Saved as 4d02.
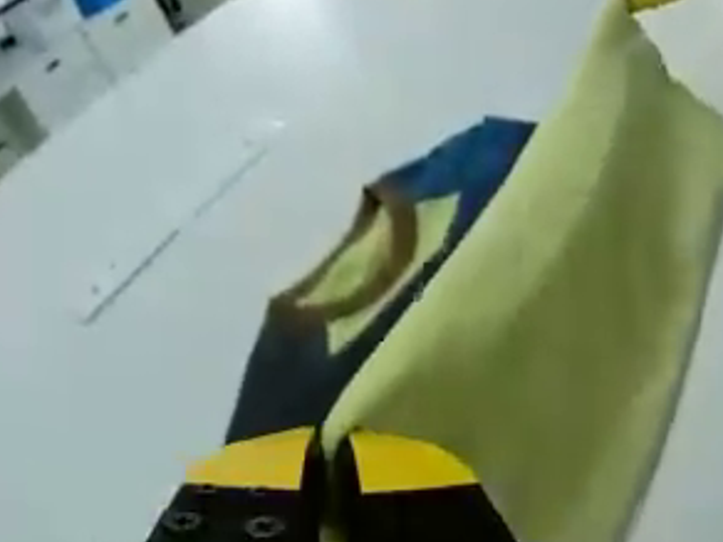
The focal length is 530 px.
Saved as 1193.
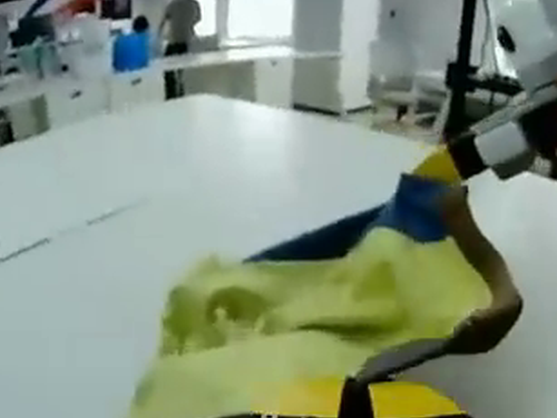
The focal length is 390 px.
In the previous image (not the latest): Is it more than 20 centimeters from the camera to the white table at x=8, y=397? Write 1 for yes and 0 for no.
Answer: 1
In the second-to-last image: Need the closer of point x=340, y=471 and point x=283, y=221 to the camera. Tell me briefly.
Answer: Point x=340, y=471, I think.
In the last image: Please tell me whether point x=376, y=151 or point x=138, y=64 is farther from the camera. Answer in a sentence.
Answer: Point x=138, y=64 is further.
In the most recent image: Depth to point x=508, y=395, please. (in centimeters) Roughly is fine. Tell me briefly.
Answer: 19 centimeters, roughly.
